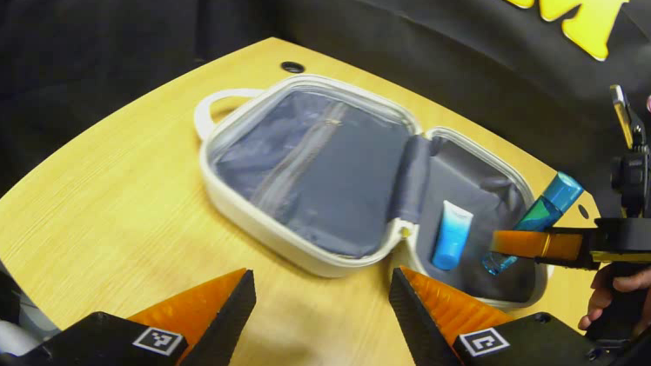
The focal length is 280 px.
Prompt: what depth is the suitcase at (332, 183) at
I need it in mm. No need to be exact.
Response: 285 millimeters

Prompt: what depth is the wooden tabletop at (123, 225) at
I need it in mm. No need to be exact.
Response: 222 millimeters

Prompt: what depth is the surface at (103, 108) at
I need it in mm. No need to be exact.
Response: 586 millimeters

